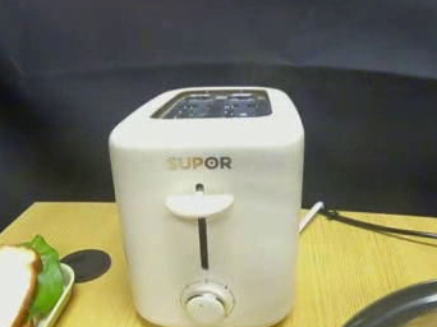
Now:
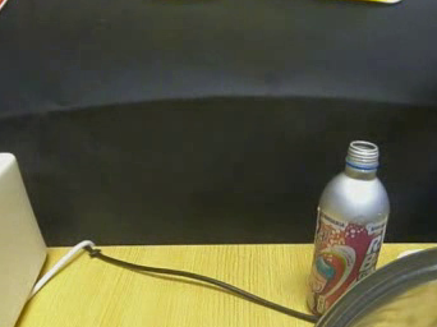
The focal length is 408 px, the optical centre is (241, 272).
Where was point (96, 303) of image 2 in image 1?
[375, 263]
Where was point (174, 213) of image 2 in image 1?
[384, 190]
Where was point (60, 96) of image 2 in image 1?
[288, 51]
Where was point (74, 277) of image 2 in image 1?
[323, 238]
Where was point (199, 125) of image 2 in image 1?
[422, 105]
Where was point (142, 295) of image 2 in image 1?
[418, 259]
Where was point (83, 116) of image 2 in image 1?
[311, 77]
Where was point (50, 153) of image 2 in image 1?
hidden
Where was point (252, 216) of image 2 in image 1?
out of view
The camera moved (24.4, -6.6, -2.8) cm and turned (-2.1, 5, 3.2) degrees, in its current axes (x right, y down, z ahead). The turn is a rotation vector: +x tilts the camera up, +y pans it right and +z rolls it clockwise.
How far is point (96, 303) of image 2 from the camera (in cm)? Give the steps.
Match in image 1: (375, 263)
Lens distortion: too large to triangulate
Depth: about 40.7 cm
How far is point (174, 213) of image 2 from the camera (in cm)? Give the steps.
Match in image 1: (384, 190)
Lens distortion: too large to triangulate
Depth: about 58.1 cm
